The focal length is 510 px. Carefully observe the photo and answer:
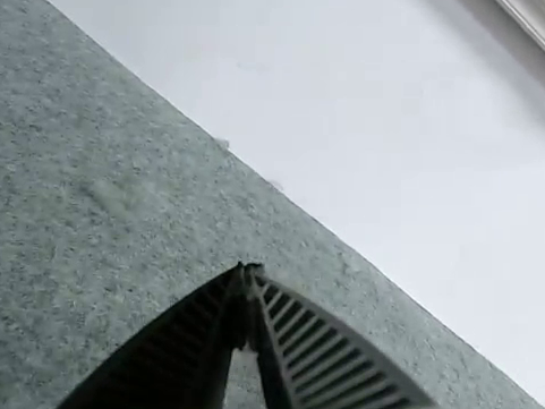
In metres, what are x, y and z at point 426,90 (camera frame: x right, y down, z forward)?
(0.129, -0.096, 0.428)

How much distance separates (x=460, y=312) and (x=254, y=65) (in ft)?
1.040

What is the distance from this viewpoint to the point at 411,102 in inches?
17.08

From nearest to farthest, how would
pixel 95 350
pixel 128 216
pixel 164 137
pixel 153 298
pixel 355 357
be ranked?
pixel 355 357 < pixel 95 350 < pixel 153 298 < pixel 128 216 < pixel 164 137

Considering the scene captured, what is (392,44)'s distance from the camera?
0.417 meters

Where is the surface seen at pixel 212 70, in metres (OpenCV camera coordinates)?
(-0.052, -0.115, 0.442)

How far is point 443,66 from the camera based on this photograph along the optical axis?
0.419 metres

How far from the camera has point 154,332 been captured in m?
0.106

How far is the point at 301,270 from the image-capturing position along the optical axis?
409 millimetres

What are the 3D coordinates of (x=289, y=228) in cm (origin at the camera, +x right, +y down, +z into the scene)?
(1.5, 2.1, 44.2)

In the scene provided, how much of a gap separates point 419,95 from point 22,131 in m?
0.303

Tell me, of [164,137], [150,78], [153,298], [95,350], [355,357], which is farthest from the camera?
[150,78]

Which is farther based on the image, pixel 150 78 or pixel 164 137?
pixel 150 78

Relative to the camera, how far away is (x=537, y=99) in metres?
0.421

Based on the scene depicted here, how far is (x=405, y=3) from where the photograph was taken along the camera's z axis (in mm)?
403

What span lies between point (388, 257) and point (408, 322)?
64 mm

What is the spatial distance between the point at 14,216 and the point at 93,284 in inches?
2.03

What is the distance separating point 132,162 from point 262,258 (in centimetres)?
11.7

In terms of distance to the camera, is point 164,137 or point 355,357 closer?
point 355,357

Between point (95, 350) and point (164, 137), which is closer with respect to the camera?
point (95, 350)

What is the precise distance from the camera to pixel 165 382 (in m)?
0.091

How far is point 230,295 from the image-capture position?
0.409 ft

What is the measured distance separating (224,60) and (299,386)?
15.09 inches
